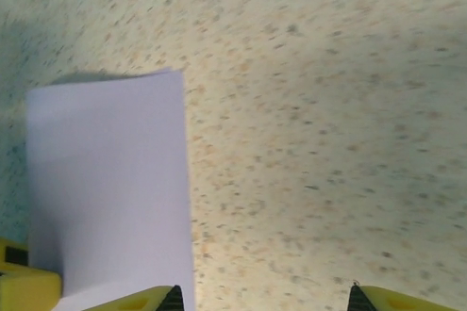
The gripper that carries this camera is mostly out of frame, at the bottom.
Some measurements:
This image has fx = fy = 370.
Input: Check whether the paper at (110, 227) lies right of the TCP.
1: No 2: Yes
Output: 1
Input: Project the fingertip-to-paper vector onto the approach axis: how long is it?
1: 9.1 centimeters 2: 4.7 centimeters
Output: 1
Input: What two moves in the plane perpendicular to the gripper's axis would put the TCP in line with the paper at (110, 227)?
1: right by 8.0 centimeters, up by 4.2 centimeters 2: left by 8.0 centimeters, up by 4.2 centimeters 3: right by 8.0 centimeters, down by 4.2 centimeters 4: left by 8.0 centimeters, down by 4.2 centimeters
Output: 4
